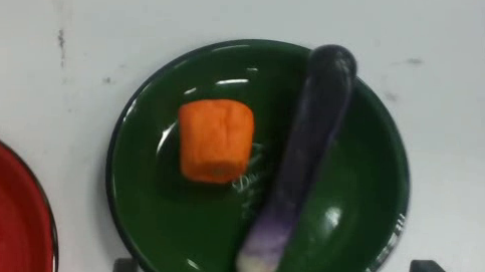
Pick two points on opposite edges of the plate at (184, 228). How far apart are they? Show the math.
True size ≈ 21.7 cm
Opposite edges: (106, 179), (408, 179)
Size in pixels = 408 − 106 = 302 px
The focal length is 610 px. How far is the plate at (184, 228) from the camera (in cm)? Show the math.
Depth = focal length × true size ÷ size in pixels = 610 × 21.7 ÷ 302 = 43.8 cm
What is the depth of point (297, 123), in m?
0.436
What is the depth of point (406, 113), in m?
0.488
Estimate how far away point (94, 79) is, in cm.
51.3
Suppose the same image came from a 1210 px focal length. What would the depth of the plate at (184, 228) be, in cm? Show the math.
Depth = focal length × true size ÷ size in pixels = 1210 × 21.7 ÷ 302 = 86.9 cm
